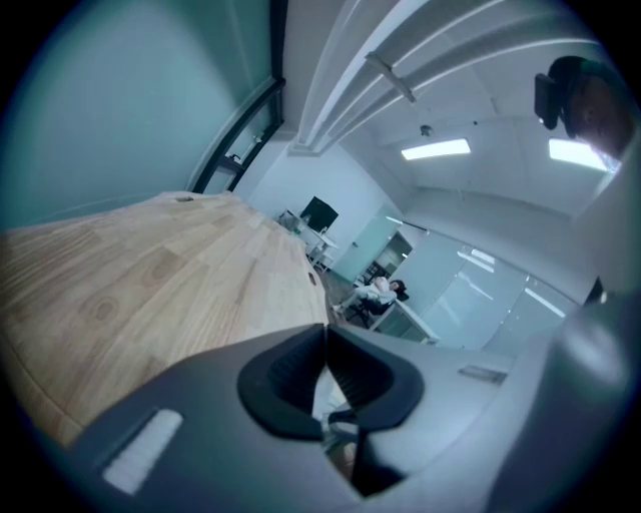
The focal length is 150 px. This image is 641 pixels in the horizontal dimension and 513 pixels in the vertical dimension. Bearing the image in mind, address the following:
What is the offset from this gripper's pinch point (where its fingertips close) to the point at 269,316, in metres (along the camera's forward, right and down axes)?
(0.233, -0.135, 0.110)

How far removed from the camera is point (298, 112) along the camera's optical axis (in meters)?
1.330

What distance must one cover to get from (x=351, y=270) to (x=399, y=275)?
1.373 meters

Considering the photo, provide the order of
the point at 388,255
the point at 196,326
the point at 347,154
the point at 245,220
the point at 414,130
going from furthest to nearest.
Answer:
the point at 388,255 > the point at 347,154 > the point at 414,130 > the point at 245,220 > the point at 196,326

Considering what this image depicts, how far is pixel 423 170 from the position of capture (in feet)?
10.259

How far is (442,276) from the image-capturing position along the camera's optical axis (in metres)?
2.449

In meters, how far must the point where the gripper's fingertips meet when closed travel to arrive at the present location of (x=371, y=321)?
3.143

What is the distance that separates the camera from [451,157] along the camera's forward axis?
214.3 cm

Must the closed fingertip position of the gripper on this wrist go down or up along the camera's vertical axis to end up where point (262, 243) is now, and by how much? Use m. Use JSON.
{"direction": "up", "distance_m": 0.083}

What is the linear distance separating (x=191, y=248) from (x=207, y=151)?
3.881 ft

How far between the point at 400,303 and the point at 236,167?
3.131 m

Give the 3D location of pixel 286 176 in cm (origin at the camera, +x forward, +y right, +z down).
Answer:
(301.5, -74.4, -157.6)

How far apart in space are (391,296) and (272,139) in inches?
118.21

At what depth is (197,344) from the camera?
0.174 meters

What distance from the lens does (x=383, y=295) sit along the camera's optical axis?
7.447 feet

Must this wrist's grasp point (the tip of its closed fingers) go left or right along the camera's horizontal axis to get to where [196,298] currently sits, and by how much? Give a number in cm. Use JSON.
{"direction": "left", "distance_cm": 25.3}

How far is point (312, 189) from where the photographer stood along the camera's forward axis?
3261 mm

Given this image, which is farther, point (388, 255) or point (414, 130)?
point (388, 255)

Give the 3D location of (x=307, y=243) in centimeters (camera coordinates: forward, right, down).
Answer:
(355.8, -32.4, -14.6)

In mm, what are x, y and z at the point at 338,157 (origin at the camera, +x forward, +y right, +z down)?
(3153, 378, -2129)

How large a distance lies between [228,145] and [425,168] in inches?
159.31

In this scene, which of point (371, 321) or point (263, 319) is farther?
point (371, 321)

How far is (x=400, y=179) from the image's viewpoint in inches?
147.61

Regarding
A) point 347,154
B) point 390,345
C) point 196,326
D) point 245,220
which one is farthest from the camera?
point 347,154

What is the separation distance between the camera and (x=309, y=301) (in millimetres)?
541

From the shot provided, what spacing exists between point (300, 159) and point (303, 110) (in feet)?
5.861
